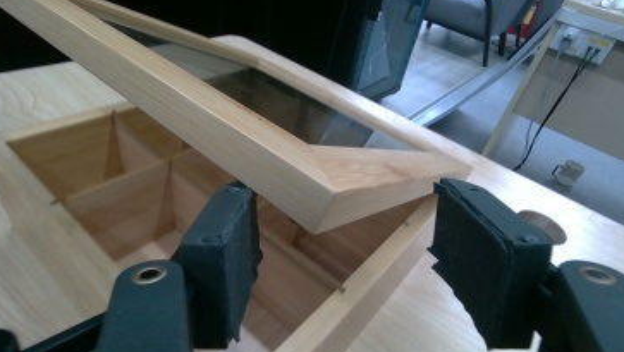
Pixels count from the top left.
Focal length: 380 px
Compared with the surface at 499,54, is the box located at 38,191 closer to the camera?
Yes.
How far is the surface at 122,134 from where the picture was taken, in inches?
Its depth is about 10.6in.
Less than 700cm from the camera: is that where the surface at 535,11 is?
Yes.
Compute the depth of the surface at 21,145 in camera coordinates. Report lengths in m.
0.227m from the camera.
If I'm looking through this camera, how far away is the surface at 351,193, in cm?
Looks like 9.9cm.
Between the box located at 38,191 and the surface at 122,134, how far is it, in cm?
About 8.2cm apart.
